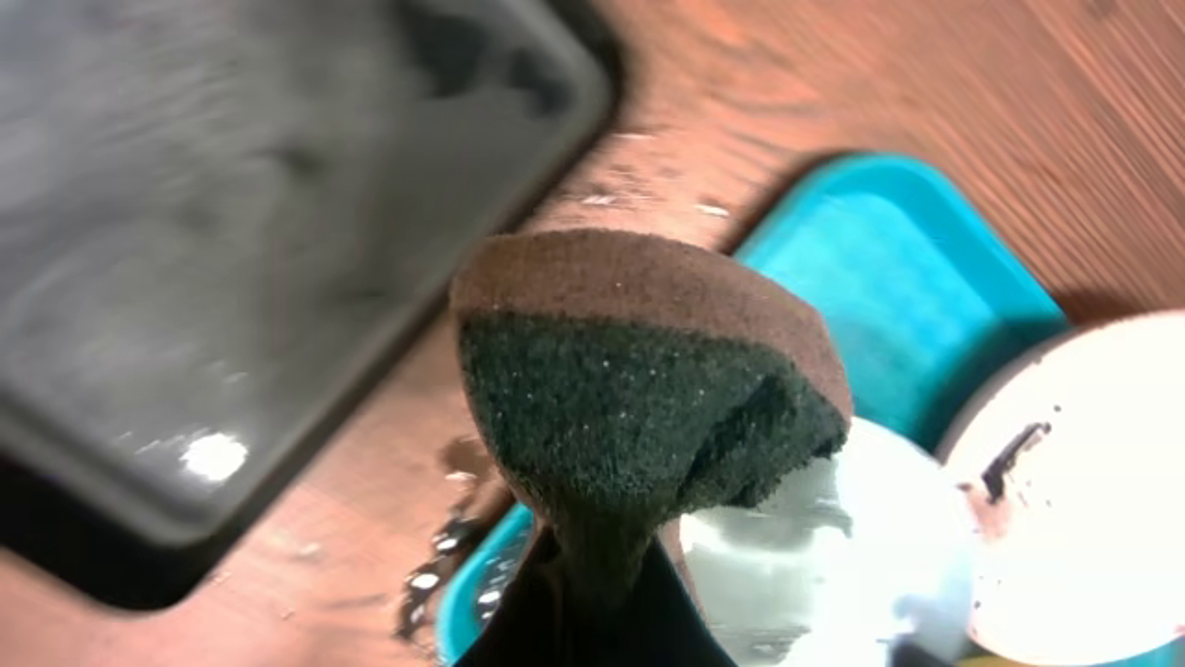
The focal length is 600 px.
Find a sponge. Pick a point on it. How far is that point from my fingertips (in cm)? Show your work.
Where the fingertips would meet: pixel (588, 548), depth ≈ 9.5 cm
Sponge: pixel (656, 386), depth ≈ 7.6 cm
Forward = object depth − fingertip depth = 7.6 − 9.5 = -1.9 cm
Right of the fingertips ≈ 0.9 cm
Down from the fingertips ≈ -2.7 cm
Total distance = √(forward² + right² + down²) = √((-1.9)² + 0.9² + (-2.7)²) = 3.4 cm
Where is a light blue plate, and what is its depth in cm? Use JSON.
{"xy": [874, 241], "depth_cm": 26.1}
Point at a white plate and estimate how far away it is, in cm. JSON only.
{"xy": [1080, 575], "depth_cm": 30.6}
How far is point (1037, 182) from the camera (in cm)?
27.0
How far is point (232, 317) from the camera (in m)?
0.23
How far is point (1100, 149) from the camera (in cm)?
27.1
